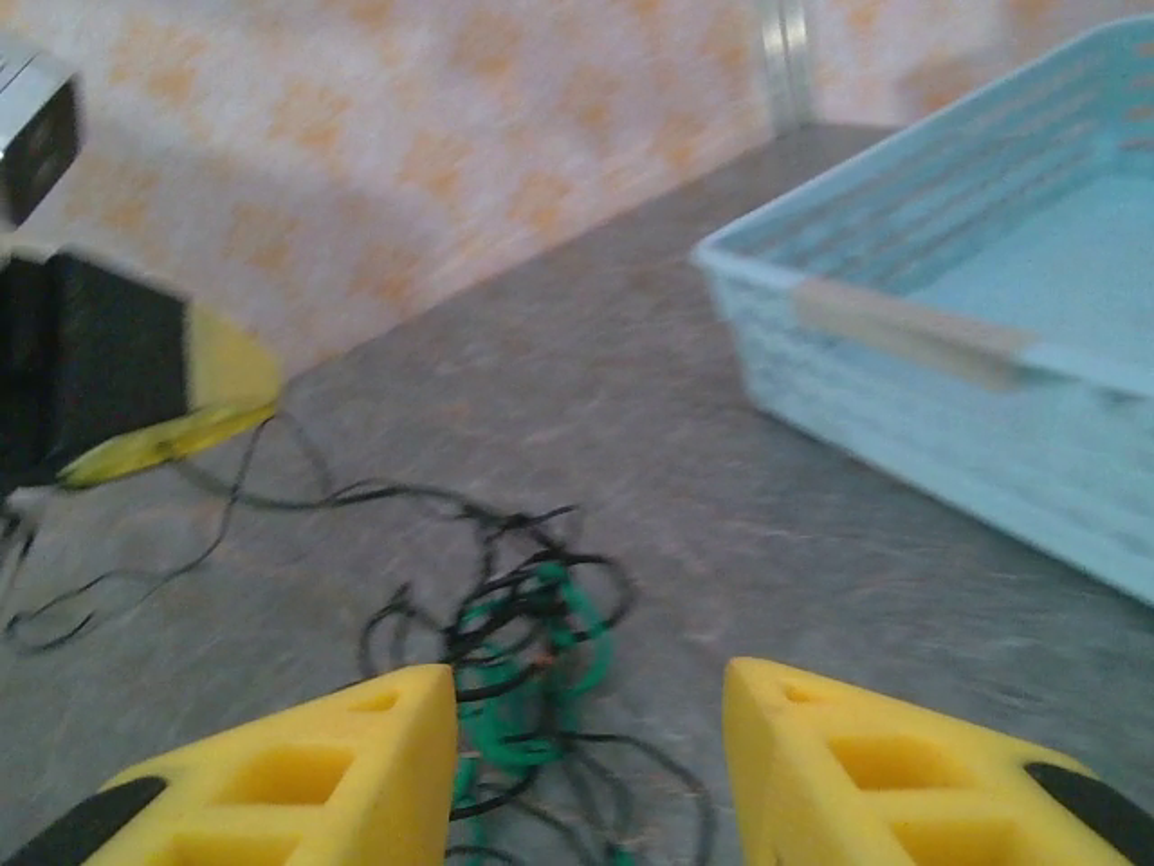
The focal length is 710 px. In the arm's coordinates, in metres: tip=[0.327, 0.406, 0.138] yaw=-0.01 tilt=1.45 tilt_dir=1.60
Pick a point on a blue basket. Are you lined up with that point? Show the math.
Blue basket: pixel (938, 361)
Spot straight below the gripper: below the image
Offset right in the image ≈ 0.091 m
Offset up in the image ≈ 0.115 m
Image right, in the arm's axes = (cos(yaw), sin(yaw)) = (cos(-0.01), sin(-0.01)) = (1.000, -0.010)
Image up, in the arm's axes = (-sin(yaw), cos(yaw)) = (0.010, 1.000)
Move = offset right × image right + offset up × image up = 0.091 × (1.000, -0.010) + 0.115 × (0.010, 1.000) = (0.092, 0.114) m
Target = tip + move = (0.327, 0.406) + (0.092, 0.114) = (0.419, 0.520) m
Length of the move = √(0.092² + 0.114²) = 0.146 m
Lined up (within 0.02 m)? 0.146 ≥ 0.02, so no
